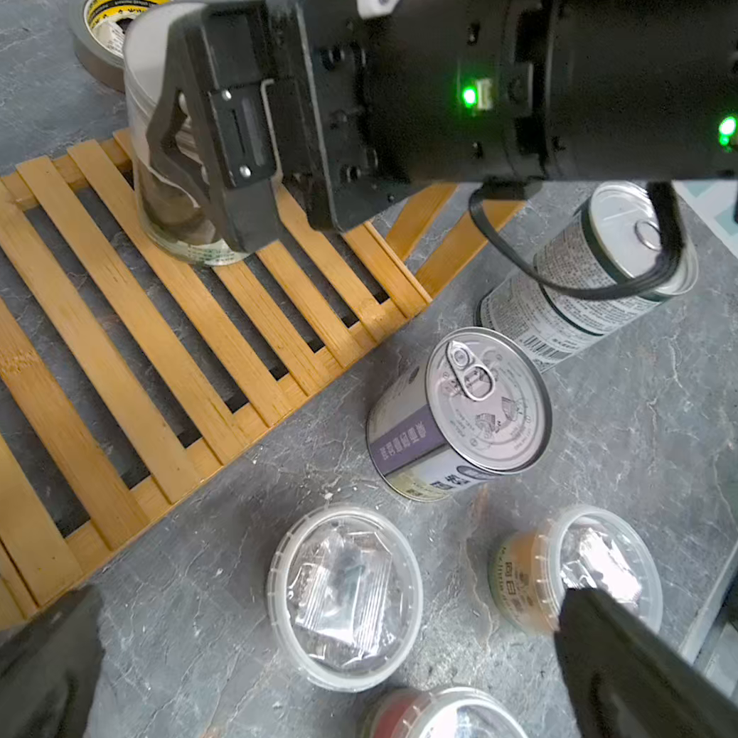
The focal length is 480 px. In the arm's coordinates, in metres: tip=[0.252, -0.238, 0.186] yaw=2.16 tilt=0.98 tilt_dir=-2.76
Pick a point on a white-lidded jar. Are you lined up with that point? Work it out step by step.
White-lidded jar: at (343, 584)
Where the gripper would land if lowered vertically: (228, 615)
Offset right in the picture: about 0.043 m
Offset up in the picture: about 0.012 m
Picture right, in the arm's axes = (cos(yaw), sin(yaw)) = (cos(2.16), sin(2.16)) = (-0.556, 0.831)
Picture up, in the arm's axes = (-sin(yaw), cos(yaw)) = (-0.831, -0.556)
Move = offset right * picture right + offset up * picture up = 0.043 * (-0.556, 0.831) + 0.012 * (-0.831, -0.556) = (-0.034, 0.029) m
Target = tip + move = (0.252, -0.238) + (-0.034, 0.029) = (0.218, -0.209) m
Length of the move = sqrt((-0.034)^2 + 0.029^2) = 0.045 m
Lined up (within 0.02 m)? 0.045 >= 0.02, so no
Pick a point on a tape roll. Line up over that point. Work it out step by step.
Tape roll: at (107, 9)
Where the gripper would land if lowered vertically: (228, 615)
Offset right in the picture: about -0.132 m
Offset up in the picture: about 0.393 m
Picture right, in the arm's axes = (cos(yaw), sin(yaw)) = (cos(2.16), sin(2.16)) = (-0.556, 0.831)
Picture up, in the arm's axes = (-sin(yaw), cos(yaw)) = (-0.831, -0.556)
Move = offset right * picture right + offset up * picture up = -0.132 * (-0.556, 0.831) + 0.393 * (-0.831, -0.556) = (-0.253, -0.328) m
Target = tip + move = (0.252, -0.238) + (-0.253, -0.328) = (-0.001, -0.566) m
Length of the move = sqrt((-0.253)^2 + (-0.328)^2) = 0.414 m
Lined up to begin with (within 0.02 m)? 0.414 >= 0.02, so no
